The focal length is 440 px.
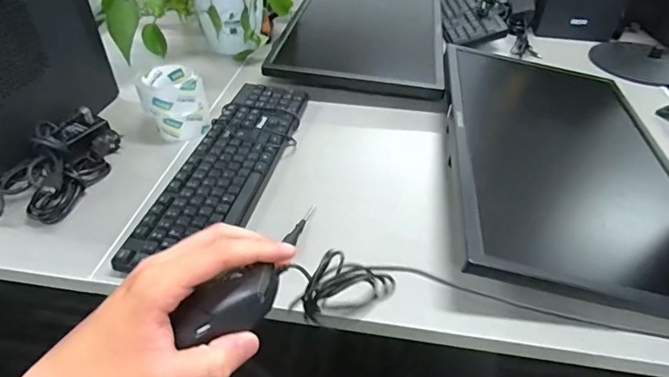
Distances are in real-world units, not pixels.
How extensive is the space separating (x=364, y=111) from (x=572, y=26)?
0.606 m

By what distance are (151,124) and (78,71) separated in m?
0.136

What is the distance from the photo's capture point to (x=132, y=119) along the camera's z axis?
2.562 feet

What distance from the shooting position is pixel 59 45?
0.660m

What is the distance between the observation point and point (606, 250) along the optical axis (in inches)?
35.88

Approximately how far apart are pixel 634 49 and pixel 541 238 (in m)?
0.471

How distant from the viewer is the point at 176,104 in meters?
0.690

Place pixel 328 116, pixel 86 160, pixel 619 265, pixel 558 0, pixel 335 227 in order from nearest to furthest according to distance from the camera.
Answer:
pixel 335 227 < pixel 86 160 < pixel 328 116 < pixel 619 265 < pixel 558 0

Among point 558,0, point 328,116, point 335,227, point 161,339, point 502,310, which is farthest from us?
point 558,0

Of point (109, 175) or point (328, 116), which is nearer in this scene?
point (109, 175)

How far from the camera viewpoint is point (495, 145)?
115.1 cm

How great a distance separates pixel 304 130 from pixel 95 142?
1.053 feet

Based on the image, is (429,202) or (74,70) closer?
(429,202)

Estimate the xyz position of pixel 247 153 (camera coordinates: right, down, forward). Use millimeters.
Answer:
(-130, -52, 658)

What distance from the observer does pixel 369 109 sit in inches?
31.86

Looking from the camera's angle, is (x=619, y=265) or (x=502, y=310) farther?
(x=619, y=265)

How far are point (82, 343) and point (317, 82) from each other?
2.193ft

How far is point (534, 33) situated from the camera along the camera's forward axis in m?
1.075

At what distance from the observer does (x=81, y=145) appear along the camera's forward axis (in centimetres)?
68.6

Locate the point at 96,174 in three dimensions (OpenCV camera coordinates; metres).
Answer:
(-0.353, -0.020, 0.652)

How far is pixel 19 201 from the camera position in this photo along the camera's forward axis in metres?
0.590

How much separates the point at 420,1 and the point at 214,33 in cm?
92.1

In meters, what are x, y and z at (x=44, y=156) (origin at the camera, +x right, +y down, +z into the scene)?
(-0.389, -0.043, 0.589)
